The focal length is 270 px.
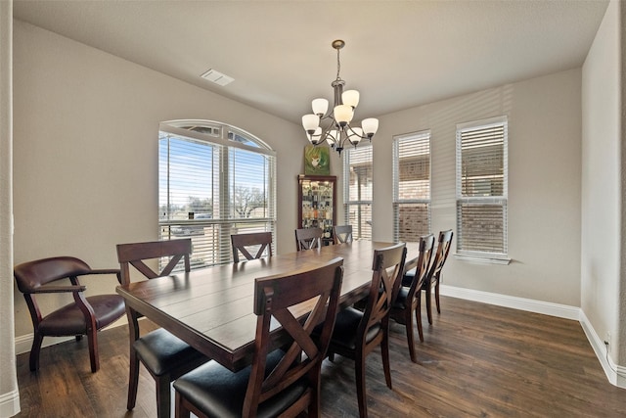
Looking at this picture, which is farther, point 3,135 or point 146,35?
point 146,35

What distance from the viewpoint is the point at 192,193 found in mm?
3566

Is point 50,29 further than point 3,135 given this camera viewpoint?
Yes

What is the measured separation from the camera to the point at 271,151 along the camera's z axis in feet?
14.9

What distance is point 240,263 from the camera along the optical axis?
228 cm

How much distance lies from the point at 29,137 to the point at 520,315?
5368 millimetres

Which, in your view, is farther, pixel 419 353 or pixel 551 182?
pixel 551 182

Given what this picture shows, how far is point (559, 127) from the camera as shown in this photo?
3197 mm

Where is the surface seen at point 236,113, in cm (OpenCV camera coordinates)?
(-113, -141, 403)

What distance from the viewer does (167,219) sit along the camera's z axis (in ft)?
10.9

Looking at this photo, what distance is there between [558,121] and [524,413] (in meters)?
3.16

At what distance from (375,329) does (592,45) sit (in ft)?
11.1

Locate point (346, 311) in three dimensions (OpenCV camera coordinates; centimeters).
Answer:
(25, 76, 202)

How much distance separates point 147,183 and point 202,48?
5.22 ft

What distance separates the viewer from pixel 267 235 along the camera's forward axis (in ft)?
9.31

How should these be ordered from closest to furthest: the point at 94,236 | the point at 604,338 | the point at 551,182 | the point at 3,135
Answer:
1. the point at 3,135
2. the point at 604,338
3. the point at 94,236
4. the point at 551,182

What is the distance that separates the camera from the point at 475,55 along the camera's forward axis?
282 cm

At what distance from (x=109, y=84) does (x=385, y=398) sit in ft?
12.5

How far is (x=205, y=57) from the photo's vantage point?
287 cm

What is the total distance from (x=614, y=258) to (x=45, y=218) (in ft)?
15.6

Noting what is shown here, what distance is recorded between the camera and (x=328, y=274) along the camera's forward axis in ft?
3.81

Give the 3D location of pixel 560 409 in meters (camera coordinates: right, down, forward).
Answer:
(1.57, 1.27, 1.73)

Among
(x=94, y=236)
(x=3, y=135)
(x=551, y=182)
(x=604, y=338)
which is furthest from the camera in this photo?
(x=551, y=182)
